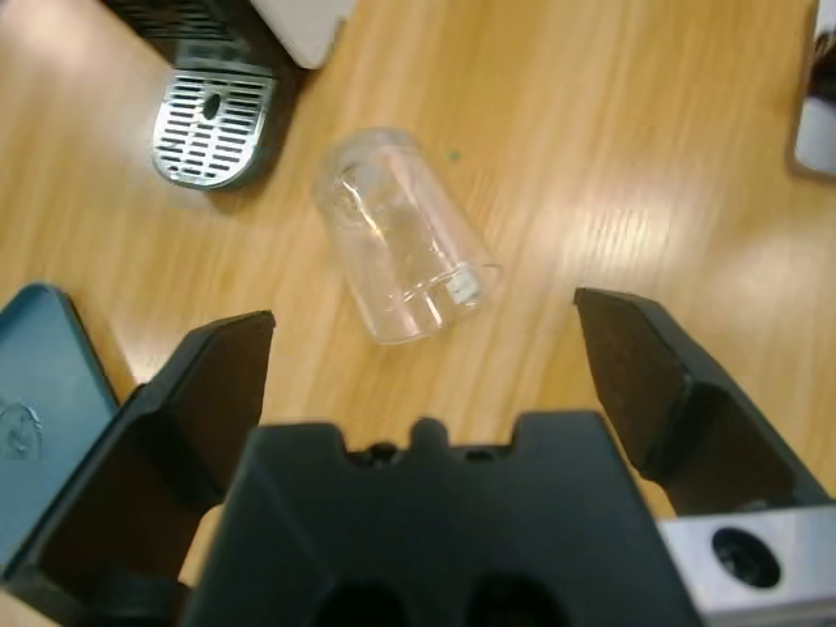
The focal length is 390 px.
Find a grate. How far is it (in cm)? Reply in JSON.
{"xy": [210, 120], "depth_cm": 24.5}
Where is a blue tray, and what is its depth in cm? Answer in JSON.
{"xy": [59, 404], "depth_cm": 28.5}
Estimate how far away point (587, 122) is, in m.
0.214
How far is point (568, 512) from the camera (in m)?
0.046
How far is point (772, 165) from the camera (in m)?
0.190
